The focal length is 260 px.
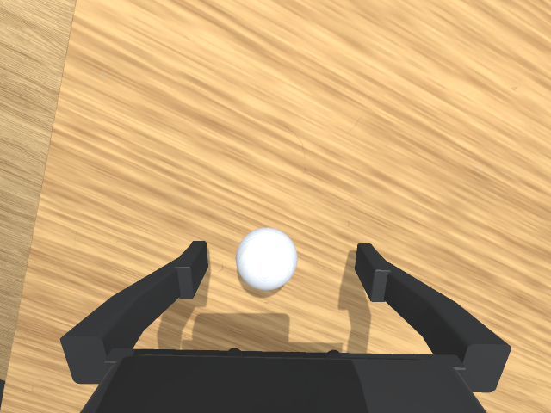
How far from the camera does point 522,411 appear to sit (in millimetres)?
239

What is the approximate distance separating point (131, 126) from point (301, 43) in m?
0.114

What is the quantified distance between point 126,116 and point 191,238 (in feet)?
0.292

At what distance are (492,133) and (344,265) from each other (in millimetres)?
126

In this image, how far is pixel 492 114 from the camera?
0.156 metres

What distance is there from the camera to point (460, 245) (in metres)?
0.185

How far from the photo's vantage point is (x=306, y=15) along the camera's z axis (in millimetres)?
141

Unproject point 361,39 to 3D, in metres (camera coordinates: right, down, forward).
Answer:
(0.048, -0.094, 0.145)

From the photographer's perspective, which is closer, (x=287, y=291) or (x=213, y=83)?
(x=213, y=83)

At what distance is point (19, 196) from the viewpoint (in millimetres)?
903

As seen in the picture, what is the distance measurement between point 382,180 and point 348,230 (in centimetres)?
4.1

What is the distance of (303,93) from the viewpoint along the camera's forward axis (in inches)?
6.06

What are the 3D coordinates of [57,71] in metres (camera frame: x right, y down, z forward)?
(-0.654, -0.404, 0.774)

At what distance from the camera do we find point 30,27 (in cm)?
73.8

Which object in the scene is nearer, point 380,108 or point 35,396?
point 380,108

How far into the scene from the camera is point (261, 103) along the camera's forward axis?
0.156 meters

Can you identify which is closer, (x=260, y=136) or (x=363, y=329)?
(x=260, y=136)

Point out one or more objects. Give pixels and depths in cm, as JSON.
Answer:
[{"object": "ball", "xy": [266, 258], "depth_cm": 14.8}]
